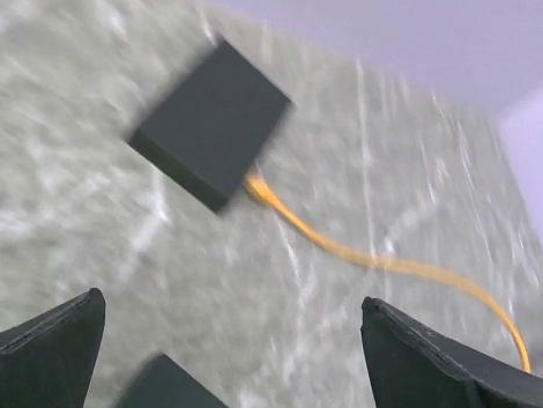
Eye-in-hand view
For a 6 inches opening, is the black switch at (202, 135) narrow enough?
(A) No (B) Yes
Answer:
(B) Yes
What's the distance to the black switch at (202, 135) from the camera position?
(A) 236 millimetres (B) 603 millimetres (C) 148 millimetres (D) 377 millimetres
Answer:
(D) 377 millimetres
